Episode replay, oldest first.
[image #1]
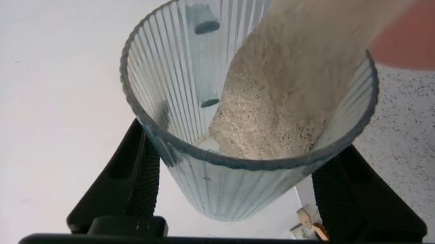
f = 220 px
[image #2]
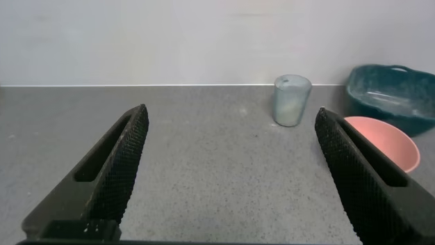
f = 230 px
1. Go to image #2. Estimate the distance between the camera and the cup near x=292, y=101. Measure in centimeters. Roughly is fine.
The estimated depth of the cup near x=292, y=101 from the camera is 52 cm.
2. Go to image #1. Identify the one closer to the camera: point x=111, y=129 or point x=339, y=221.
From the camera's viewpoint, the closer of point x=111, y=129 and point x=339, y=221 is point x=339, y=221.
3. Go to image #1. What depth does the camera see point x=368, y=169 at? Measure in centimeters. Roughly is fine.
Point x=368, y=169 appears at a camera distance of 8 cm.
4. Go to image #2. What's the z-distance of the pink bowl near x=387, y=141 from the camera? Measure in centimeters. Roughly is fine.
The z-distance from the camera to the pink bowl near x=387, y=141 is 45 cm.
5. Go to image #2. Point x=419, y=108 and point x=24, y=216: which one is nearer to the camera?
Between point x=24, y=216 and point x=419, y=108, the nearer to the camera turns out to be point x=24, y=216.
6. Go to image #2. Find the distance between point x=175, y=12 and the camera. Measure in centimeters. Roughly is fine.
Point x=175, y=12 sits 61 cm from the camera.
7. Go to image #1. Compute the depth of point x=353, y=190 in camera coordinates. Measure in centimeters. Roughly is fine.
From the lens, point x=353, y=190 is about 7 cm away.
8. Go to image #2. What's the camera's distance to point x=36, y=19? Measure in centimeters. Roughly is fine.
The image puts point x=36, y=19 at a depth of 67 cm.
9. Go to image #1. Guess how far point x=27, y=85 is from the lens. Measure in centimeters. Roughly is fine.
The estimated depth of point x=27, y=85 from the camera is 37 cm.
